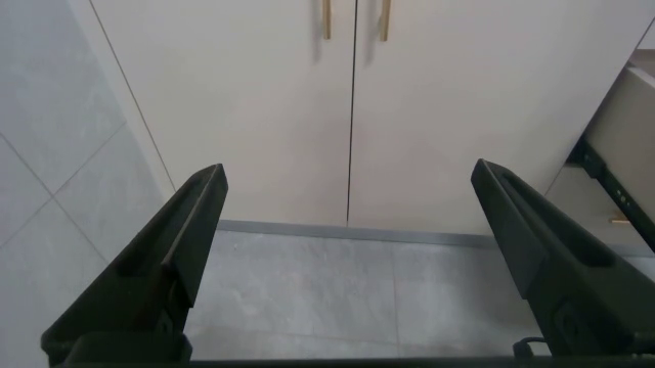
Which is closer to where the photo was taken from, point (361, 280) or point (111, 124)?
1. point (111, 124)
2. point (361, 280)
1
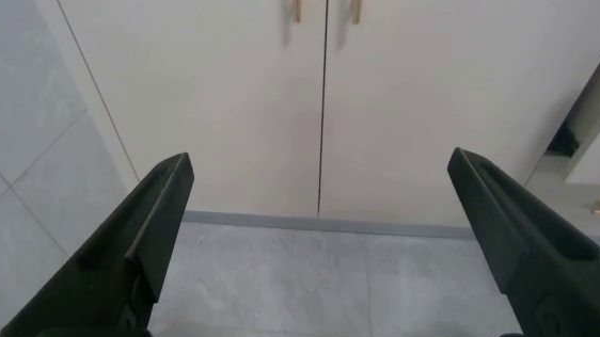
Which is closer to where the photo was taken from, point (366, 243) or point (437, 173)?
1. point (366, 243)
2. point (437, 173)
2
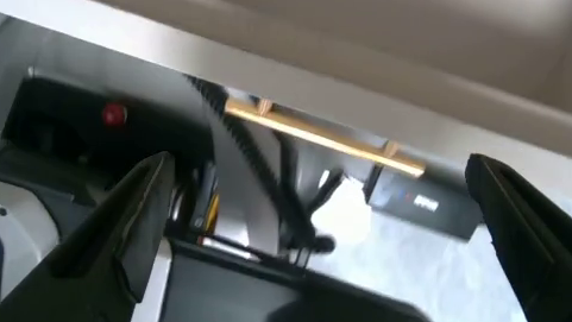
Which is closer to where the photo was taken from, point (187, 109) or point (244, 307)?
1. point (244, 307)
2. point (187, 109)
1
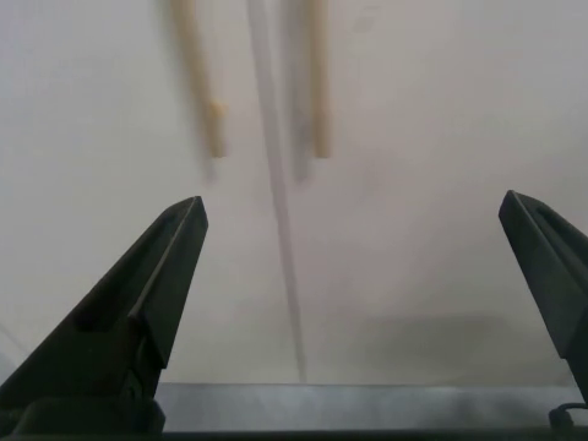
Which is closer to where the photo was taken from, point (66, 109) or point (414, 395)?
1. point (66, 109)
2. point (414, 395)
1
